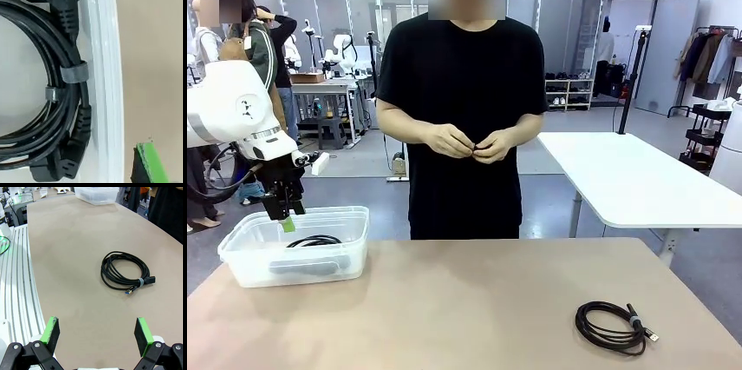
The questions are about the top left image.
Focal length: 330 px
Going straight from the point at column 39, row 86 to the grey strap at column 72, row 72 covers 67 millimetres.
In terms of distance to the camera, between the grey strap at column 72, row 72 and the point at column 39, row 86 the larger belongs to the point at column 39, row 86.
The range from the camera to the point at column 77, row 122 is 269 millimetres.
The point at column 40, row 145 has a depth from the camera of 274 millimetres.
